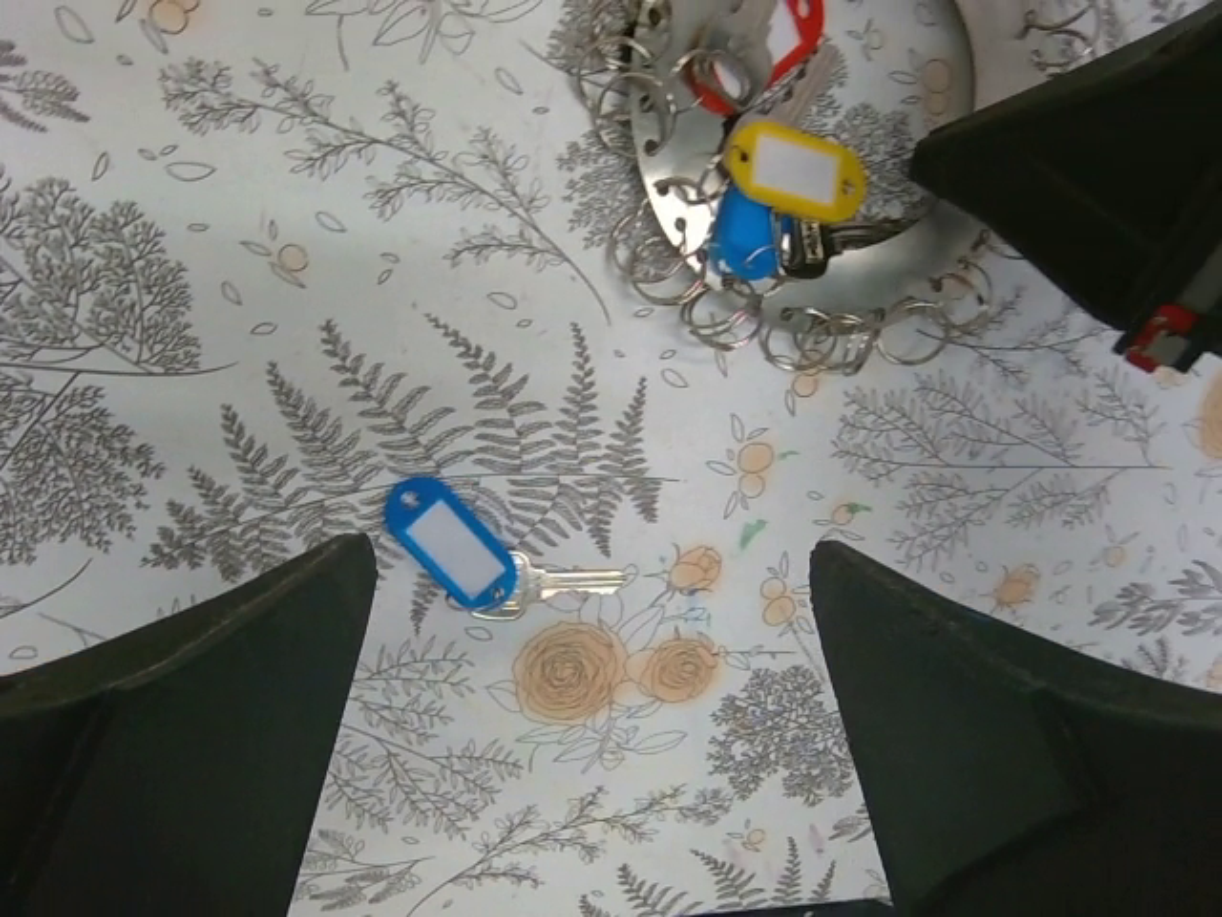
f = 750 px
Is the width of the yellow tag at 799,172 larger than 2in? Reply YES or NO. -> NO
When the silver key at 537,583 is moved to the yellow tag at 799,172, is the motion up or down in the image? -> up
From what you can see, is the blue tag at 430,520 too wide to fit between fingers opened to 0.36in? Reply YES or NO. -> YES
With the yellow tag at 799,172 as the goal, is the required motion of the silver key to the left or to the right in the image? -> right
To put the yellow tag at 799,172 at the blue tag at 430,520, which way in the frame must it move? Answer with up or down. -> down
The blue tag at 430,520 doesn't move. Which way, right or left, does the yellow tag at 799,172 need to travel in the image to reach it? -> left
